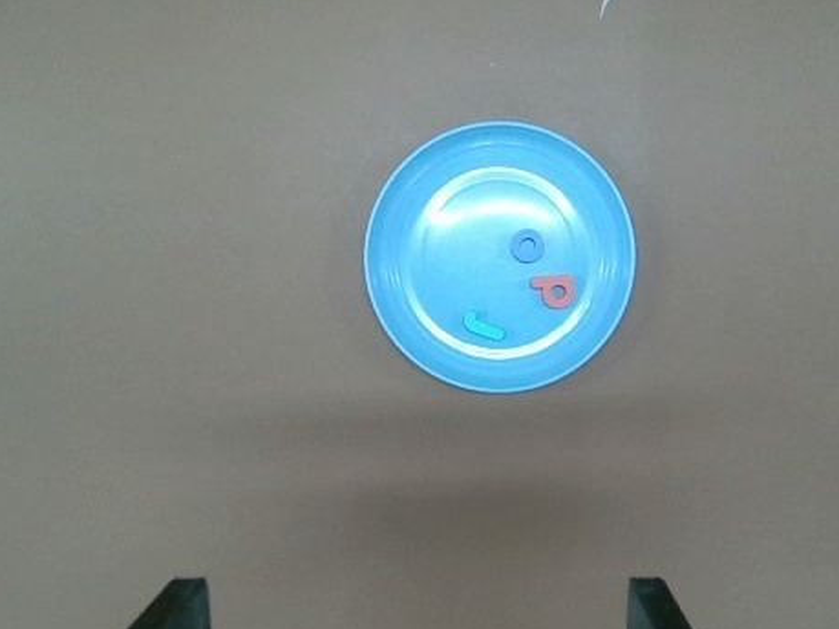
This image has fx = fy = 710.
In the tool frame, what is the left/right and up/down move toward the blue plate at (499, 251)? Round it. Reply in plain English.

4cm right and 8cm up in the gripper's frame.

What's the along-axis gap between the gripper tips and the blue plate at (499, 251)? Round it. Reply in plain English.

Estimated 38cm.

